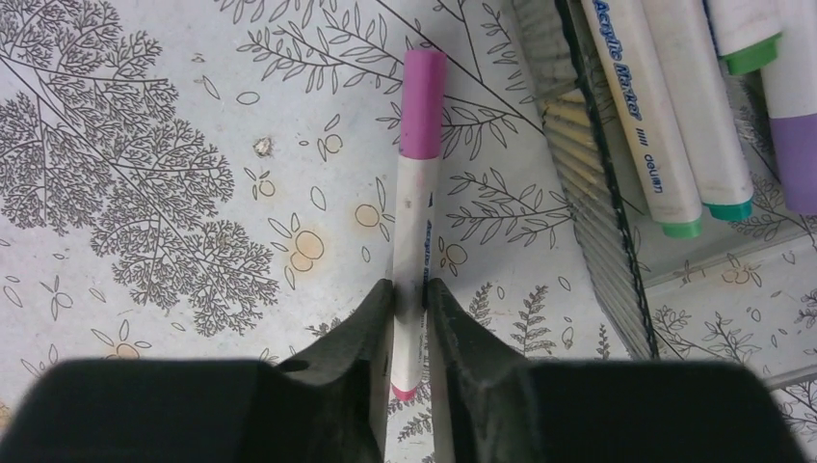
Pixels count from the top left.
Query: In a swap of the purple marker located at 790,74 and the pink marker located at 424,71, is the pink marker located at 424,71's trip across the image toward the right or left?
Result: Right.
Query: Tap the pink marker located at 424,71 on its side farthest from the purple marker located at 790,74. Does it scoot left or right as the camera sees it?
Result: Right.
